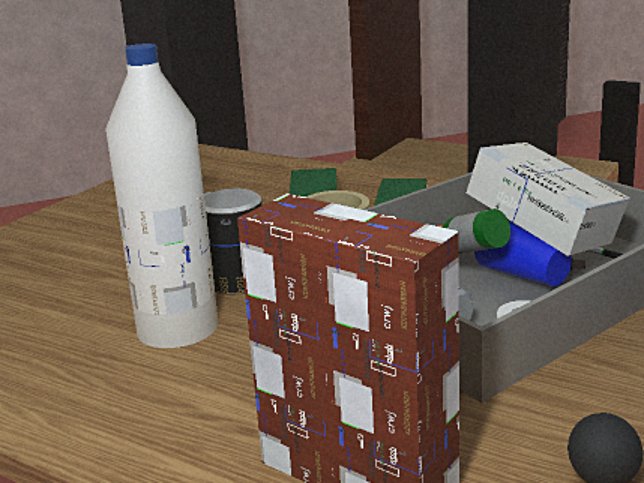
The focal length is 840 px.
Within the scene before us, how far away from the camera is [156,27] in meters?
2.446

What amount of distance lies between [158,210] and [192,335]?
14.6cm

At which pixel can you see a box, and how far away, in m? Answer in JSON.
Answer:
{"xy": [547, 197], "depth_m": 0.928}

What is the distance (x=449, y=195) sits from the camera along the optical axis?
3.646ft

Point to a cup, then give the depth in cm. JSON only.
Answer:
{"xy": [527, 258], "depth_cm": 94.5}

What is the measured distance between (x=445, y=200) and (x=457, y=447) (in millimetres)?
503

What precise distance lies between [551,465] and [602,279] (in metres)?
0.233

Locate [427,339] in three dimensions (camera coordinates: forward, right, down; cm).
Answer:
(58.1, 7.2, 6.7)

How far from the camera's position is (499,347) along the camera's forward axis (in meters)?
0.772

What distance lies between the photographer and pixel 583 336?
2.809ft

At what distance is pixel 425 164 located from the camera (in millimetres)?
2496

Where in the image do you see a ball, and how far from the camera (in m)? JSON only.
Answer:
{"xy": [605, 450], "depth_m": 0.636}

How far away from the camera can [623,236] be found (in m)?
1.073

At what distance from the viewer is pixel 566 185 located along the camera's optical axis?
0.940 m

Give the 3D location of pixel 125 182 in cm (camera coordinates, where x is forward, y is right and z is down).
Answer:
(84.2, -19.3, -5.9)

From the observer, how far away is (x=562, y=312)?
0.820 m

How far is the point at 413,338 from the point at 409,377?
32 mm
